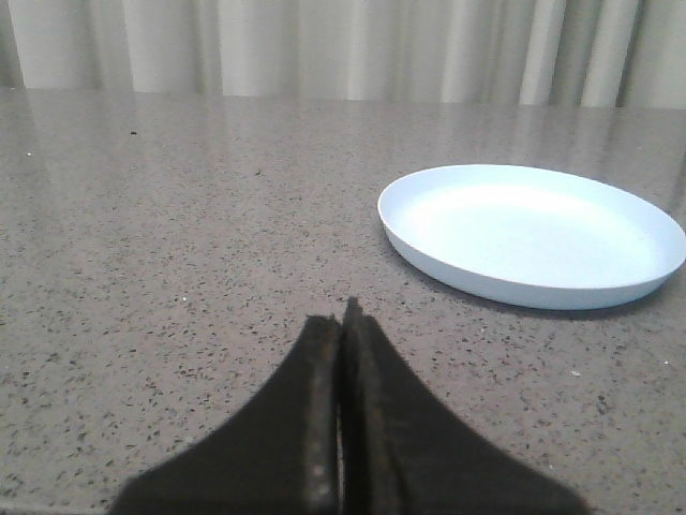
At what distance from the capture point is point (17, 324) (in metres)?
0.254

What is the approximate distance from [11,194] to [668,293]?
447 millimetres

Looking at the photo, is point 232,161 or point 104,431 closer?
point 104,431

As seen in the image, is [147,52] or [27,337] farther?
[147,52]

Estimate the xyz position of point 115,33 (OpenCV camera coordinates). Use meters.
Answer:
(-0.314, -0.274, 0.728)

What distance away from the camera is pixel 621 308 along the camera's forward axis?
279 mm

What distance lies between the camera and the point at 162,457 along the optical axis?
186 millimetres

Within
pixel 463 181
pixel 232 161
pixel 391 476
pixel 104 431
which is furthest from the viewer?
pixel 232 161

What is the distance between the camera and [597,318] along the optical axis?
0.270 metres

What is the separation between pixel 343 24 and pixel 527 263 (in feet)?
1.648

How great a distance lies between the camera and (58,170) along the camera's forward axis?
449 mm

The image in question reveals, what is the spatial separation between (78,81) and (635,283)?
0.764 meters

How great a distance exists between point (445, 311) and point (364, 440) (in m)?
0.197

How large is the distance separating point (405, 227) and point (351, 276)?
72 mm

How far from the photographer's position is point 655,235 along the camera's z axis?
1.099 ft

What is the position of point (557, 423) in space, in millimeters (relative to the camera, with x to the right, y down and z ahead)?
(83, 73, 205)

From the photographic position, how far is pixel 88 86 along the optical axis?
2.518 feet

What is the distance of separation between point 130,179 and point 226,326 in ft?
0.764

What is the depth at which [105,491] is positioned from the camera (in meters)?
0.174

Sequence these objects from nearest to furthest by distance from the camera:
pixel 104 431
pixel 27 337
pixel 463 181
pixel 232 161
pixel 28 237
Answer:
pixel 104 431 < pixel 27 337 < pixel 28 237 < pixel 463 181 < pixel 232 161

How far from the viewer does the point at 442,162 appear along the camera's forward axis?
19.50 inches

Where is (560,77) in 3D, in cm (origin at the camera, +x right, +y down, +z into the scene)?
(30.1, -21.7, 73.6)

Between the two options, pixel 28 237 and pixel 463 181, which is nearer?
pixel 28 237
